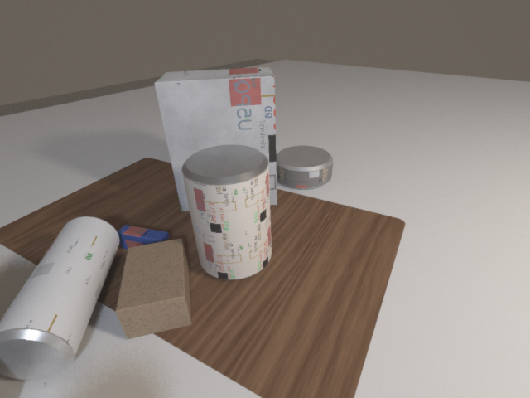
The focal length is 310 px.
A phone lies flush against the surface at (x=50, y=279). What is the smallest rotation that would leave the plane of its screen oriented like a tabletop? 10 degrees.
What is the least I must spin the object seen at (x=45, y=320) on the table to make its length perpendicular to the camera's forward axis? 82 degrees.
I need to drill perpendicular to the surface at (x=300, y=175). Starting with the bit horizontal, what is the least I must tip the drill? 1 degree.
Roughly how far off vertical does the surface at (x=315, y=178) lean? 0 degrees.
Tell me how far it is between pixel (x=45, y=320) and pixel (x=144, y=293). 6.3 cm.
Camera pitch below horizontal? 32 degrees.
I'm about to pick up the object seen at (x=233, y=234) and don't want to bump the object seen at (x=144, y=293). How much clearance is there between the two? 1.2 cm.
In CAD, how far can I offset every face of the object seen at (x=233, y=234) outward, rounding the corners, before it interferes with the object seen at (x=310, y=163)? 11.3 cm.
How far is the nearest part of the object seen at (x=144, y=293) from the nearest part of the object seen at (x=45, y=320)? 1.8 cm.
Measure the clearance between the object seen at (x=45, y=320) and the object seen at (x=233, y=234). 7.9 cm.
